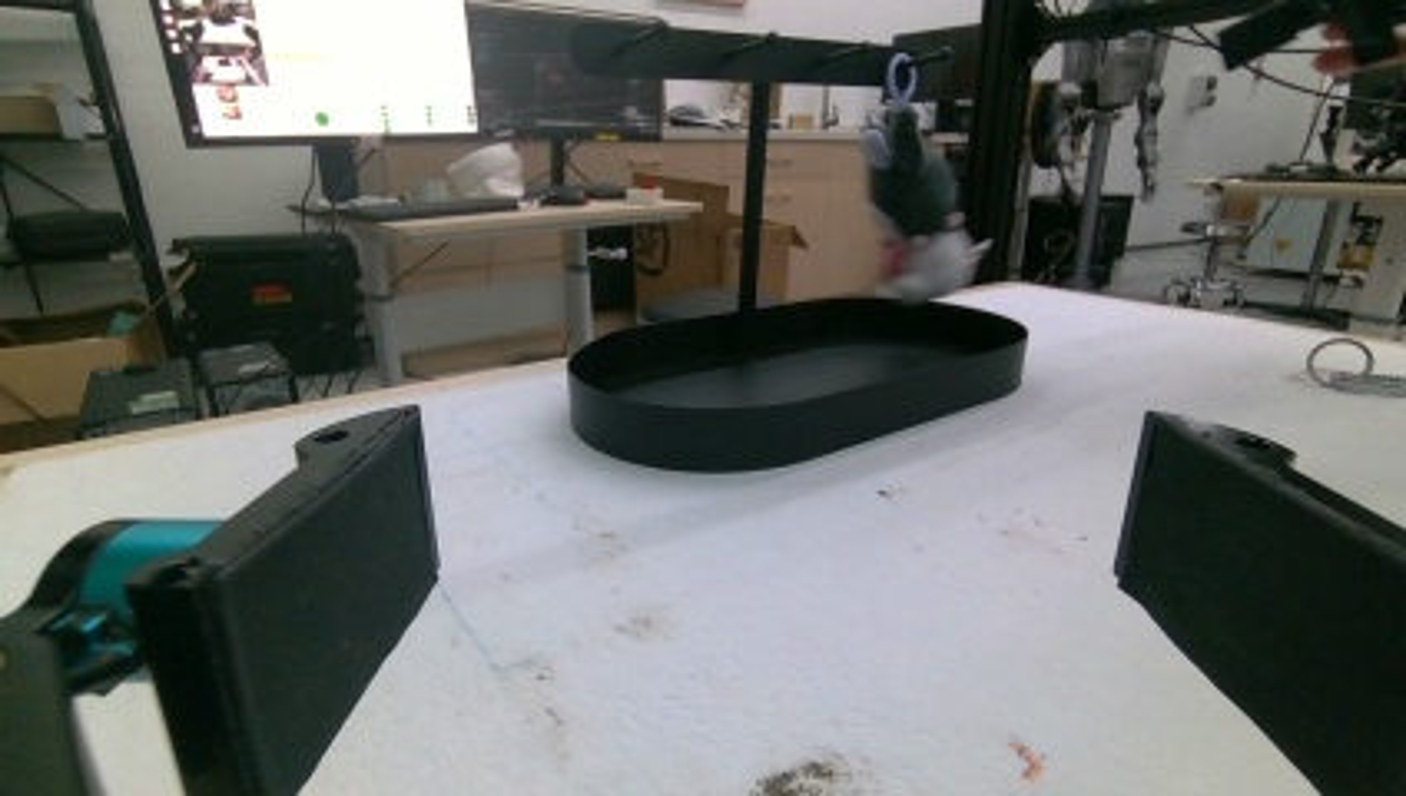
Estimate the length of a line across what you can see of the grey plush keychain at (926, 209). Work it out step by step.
Physical size ≈ 14.9 cm
Edge pixels: (913, 66), (934, 298)
Size in pixels = sqrt((934 - 913)^2 + (298 - 66)^2) = 233 px
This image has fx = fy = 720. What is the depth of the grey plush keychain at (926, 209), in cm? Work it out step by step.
Distance = focal length * physical size / size in pixels = 720 * 14.9 / 233 = 46.0 cm
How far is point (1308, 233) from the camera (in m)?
3.797
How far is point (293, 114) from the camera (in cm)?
145.3
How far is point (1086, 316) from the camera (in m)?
0.608
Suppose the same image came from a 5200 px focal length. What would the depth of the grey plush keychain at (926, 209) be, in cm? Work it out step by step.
Distance = focal length * physical size / size in pixels = 5200 * 14.9 / 233 = 332.5 cm
